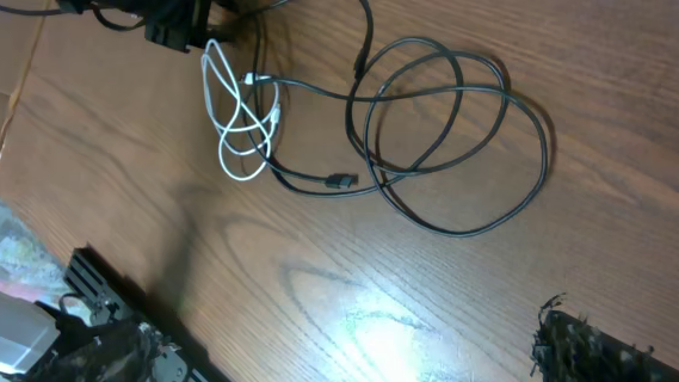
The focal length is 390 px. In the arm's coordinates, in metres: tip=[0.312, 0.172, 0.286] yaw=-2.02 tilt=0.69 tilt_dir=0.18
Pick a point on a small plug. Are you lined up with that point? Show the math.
Small plug: at (340, 179)
Spot straight below the gripper: (471, 283)
Gap right in the image ≈ -0.131 m
Gap up in the image ≈ 0.107 m
Image right, in the arm's axes = (cos(yaw), sin(yaw)) = (cos(-2.02), sin(-2.02)) = (-0.434, -0.901)
Image up, in the arm's axes = (-sin(yaw), cos(yaw)) = (0.901, -0.434)
Move = gap right * image right + gap up * image up = -0.131 * (-0.434, -0.901) + 0.107 * (0.901, -0.434) = (0.153, 0.072) m
Goal = tip + move = (0.312, 0.172) + (0.153, 0.072) = (0.465, 0.244) m
Length of the move = sqrt(0.153^2 + 0.072^2) = 0.169 m
Lined up (within 0.02 m)? 0.169 >= 0.02, so no
